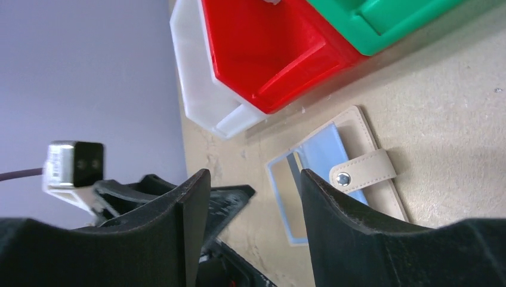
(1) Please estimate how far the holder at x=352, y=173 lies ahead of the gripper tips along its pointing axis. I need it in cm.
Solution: 2.0cm
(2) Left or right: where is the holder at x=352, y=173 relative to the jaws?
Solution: Right
